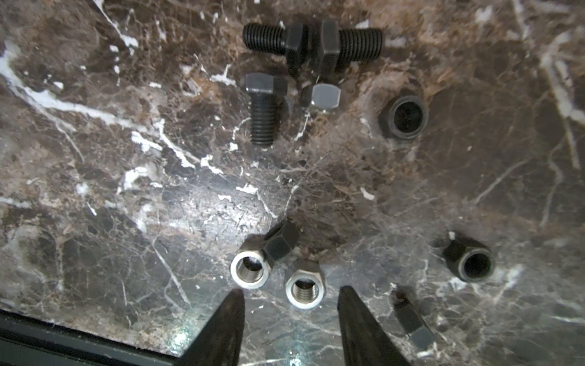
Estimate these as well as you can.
* **depth of the surface at (345, 84):** 11.6 centimeters.
* **line length the surface at (155, 126) to the surface at (230, 284):** 10.6 centimeters.
* **3D distance between the surface at (396, 155) and the surface at (150, 130):** 14.9 centimeters.
* **depth to the surface at (150, 130):** 12.6 centimeters.
* **the surface at (534, 112) → the surface at (345, 84) length:** 10.4 centimeters.
* **camera range to the surface at (50, 202):** 13.7 centimeters.
